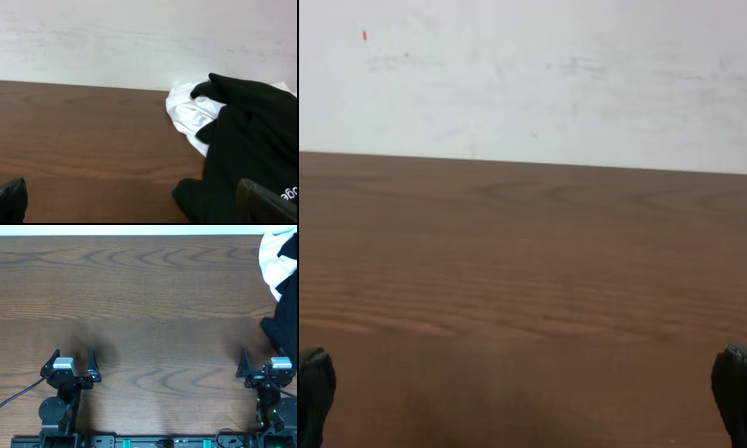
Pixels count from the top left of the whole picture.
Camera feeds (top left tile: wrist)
measured fingertip distance to the white cloth seen at 188,115: 38 cm
